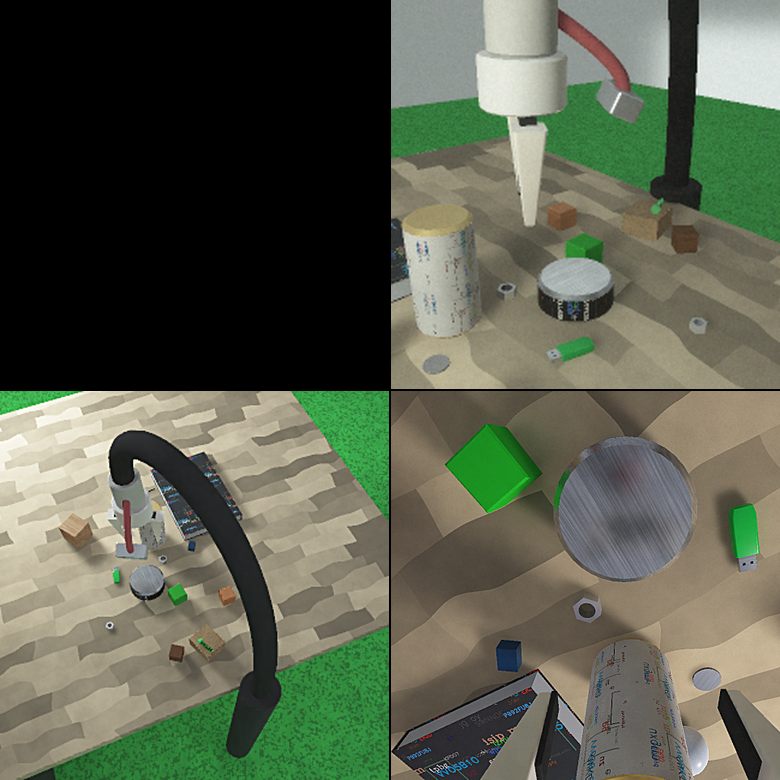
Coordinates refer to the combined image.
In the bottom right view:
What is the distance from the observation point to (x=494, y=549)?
23.2 centimetres

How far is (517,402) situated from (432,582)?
147 millimetres

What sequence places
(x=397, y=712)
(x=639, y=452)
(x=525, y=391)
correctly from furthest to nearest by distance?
1. (x=397, y=712)
2. (x=525, y=391)
3. (x=639, y=452)

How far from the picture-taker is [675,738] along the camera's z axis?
169 mm

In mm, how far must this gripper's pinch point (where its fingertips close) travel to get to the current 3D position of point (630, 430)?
157

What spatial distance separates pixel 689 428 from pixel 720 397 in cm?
2.3

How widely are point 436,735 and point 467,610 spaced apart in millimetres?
125

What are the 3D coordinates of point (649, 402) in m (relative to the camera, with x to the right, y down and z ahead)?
(0.038, -0.110, 0.182)

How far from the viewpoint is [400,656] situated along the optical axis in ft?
0.934

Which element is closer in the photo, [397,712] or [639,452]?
[639,452]

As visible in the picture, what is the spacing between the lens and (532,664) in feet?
0.894

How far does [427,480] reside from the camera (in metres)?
0.217

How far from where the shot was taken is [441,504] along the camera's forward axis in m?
0.223

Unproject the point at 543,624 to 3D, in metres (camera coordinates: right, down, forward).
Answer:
(-0.034, 0.032, 0.254)

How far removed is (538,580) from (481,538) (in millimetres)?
50

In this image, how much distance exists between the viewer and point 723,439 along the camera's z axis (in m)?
0.184

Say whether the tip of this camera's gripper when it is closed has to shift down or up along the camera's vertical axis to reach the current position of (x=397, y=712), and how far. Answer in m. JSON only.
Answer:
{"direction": "down", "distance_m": 0.080}

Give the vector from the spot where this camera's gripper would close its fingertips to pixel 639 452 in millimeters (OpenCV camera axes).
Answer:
(8, -115, 44)

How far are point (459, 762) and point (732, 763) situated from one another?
265 mm

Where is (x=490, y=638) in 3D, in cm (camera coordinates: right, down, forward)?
(-8.0, 4.5, 26.6)

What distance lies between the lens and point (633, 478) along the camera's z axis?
16.7 centimetres

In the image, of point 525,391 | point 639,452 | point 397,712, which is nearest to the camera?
point 639,452

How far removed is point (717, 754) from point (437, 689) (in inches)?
10.89

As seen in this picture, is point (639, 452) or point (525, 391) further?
point (525, 391)

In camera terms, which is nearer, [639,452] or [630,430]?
[639,452]

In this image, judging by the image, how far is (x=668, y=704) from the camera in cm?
19.1
